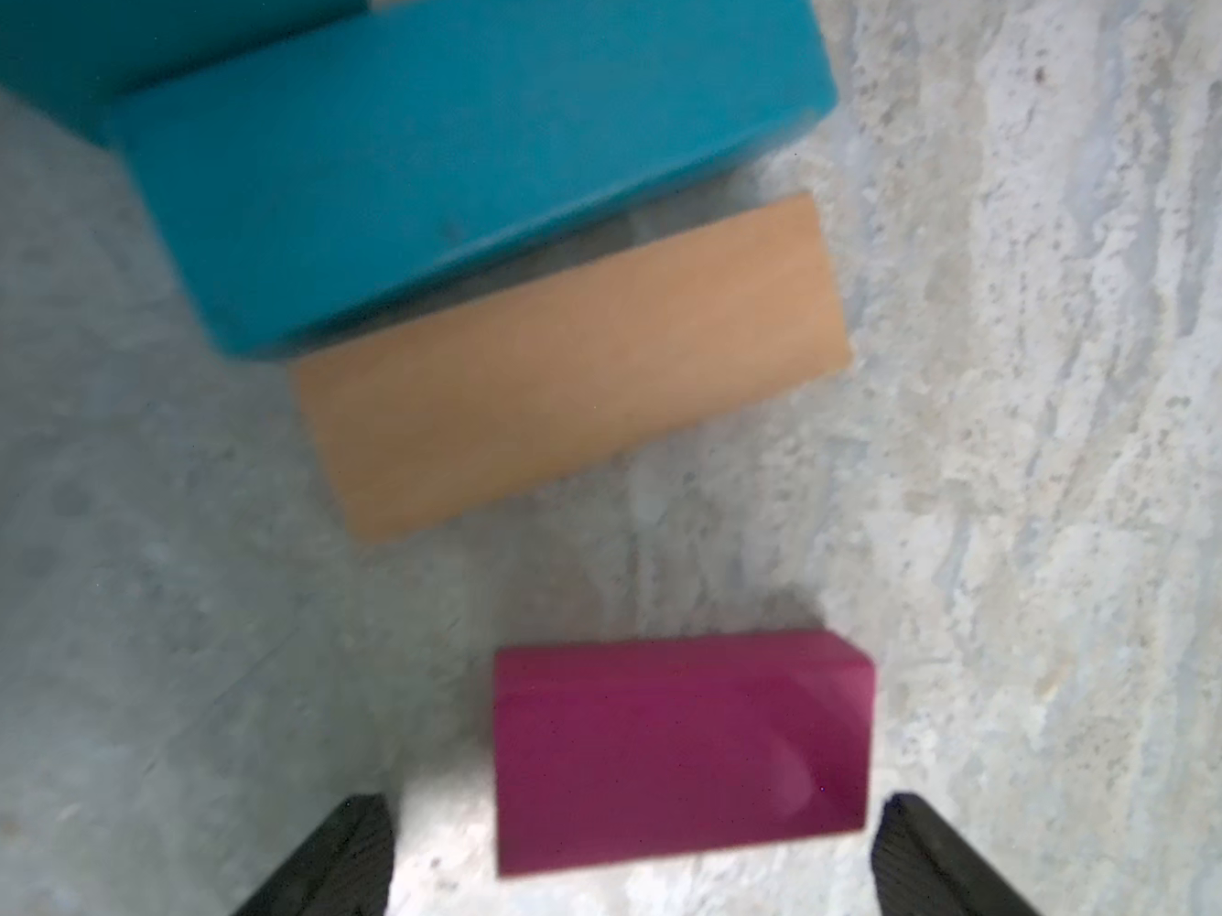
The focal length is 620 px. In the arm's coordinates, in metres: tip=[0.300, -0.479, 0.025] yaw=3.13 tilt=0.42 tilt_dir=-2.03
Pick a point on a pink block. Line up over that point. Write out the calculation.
Pink block: pixel (665, 744)
Where the gripper would land: (626, 823)
Gap right in the picture ≈ 0.005 m
Gap up in the picture ≈ 0.013 m
Picture right, in the arm's axes = (cos(yaw), sin(yaw)) = (cos(3.13), sin(3.13)) = (-1.000, 0.012)
Picture up, in the arm's axes = (-sin(yaw), cos(yaw)) = (-0.012, -1.000)
Move = gap right · picture right + gap up · picture up = 0.005 · (-1.000, 0.012) + 0.013 · (-0.012, -1.000) = (-0.005, -0.013) m
New position = tip + move = (0.300, -0.479) + (-0.005, -0.013) = (0.295, -0.492) m
Distance to move = √((-0.005)² + (-0.013)²) = 0.014 m
Already lined up (within 0.02 m)? 0.014 < 0.02, so yes
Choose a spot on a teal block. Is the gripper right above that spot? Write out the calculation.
Teal block: pixel (665, 69)
Where the gripper would land: (626, 823)
Gap right in the picture ≈ 0.004 m
Gap up in the picture ≈ 0.100 m
Picture right, in the arm's axes = (cos(yaw), sin(yaw)) = (cos(3.13), sin(3.13)) = (-1.000, 0.012)
Picture up, in the arm's axes = (-sin(yaw), cos(yaw)) = (-0.012, -1.000)
Move = gap right · picture right + gap up · picture up = 0.004 · (-1.000, 0.012) + 0.100 · (-0.012, -1.000) = (-0.005, -0.100) m
New position = tip + move = (0.300, -0.479) + (-0.005, -0.100) = (0.295, -0.579) m
Distance to move = √((-0.005)² + (-0.100)²) = 0.100 m
Lined up (within 0.02 m)? 0.100 ≥ 0.02, so no
